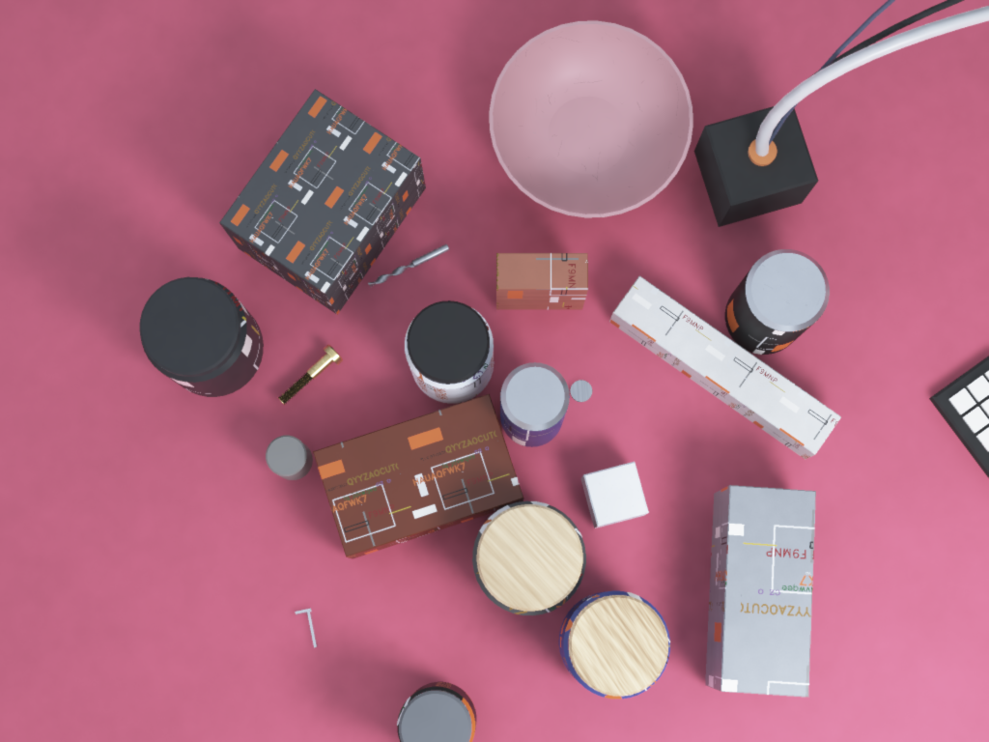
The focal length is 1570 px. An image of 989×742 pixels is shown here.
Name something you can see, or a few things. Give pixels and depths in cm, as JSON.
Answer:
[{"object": "jar", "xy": [614, 643], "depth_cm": 118.6}]

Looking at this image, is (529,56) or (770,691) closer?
(770,691)

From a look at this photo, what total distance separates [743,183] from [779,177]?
0.031 metres

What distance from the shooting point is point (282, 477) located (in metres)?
1.329

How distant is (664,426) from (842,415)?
0.152 meters

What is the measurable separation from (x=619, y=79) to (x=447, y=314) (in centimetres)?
28.9

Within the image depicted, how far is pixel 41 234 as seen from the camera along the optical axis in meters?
1.361

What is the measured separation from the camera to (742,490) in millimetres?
1233

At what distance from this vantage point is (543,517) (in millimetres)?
1221

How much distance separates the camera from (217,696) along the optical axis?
4.275 feet

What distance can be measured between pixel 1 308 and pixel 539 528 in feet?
1.669

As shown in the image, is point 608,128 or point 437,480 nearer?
point 437,480

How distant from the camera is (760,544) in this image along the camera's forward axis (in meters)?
1.227

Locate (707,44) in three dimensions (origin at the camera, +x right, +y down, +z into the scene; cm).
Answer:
(18.8, -28.7, 138.4)

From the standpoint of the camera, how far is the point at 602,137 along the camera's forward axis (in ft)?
4.488

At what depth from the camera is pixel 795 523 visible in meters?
1.229

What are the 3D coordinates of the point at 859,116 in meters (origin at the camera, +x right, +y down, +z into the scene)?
(0.319, -0.222, 1.374)

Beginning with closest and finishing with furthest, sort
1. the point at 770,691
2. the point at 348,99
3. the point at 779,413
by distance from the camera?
the point at 770,691 < the point at 779,413 < the point at 348,99
